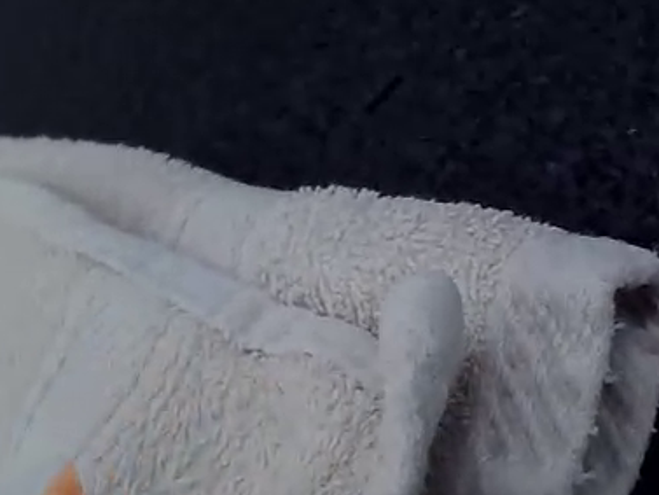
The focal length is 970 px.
I'd like to know which is nearer the camera: pixel (530, 55) or pixel (525, 315).
pixel (525, 315)
How far back from the lens is pixel (486, 203)? I need it in m. No need to be exact. Number only.
0.15
Quick sanity check: pixel (117, 0) more than 0.1 meters out from the camera? (Y/N)
Y.
farther from camera: pixel (346, 100) than pixel (609, 203)? (Y/N)
Y.
What depth would a depth sensor at the camera report for pixel (240, 240)? I need it in m. No need to be exact. Number only.
0.16
Work out how far pixel (117, 0) is from pixel (525, 315). I need it in m. No need to be exact. Number only.
0.17
How far are pixel (530, 55) and pixel (346, 100) from each other? I need it in m. No need to be exact. Number only.
0.04
